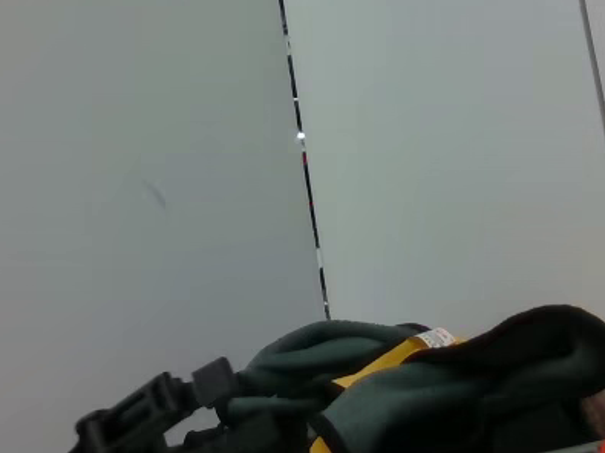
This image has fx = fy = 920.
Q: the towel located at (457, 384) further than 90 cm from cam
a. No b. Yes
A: a
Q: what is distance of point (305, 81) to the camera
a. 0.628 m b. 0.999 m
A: b
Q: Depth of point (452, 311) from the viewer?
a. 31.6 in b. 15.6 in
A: a
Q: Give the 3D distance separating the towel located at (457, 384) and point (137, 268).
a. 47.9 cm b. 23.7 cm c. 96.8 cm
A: a
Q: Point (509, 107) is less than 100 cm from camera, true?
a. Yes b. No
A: a
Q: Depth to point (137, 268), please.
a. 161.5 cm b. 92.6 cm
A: b
